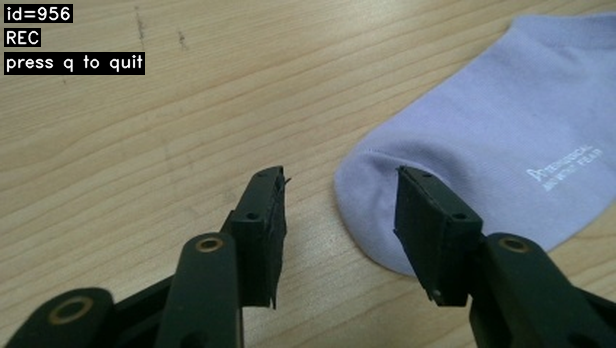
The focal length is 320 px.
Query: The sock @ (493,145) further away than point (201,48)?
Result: No.
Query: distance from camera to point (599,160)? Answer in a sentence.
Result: The distance from the camera to point (599,160) is 0.135 m.
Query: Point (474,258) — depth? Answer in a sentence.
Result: From the viewpoint of this photo, point (474,258) is 0.070 m away.
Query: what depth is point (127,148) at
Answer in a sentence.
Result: Point (127,148) lies at roughly 0.144 m from the camera.
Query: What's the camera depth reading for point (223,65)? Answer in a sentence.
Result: The camera sees point (223,65) at a depth of 0.164 m.
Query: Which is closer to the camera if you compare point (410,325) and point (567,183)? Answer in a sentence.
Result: Looking at point (410,325) and point (567,183), the camera sits closer to point (410,325).
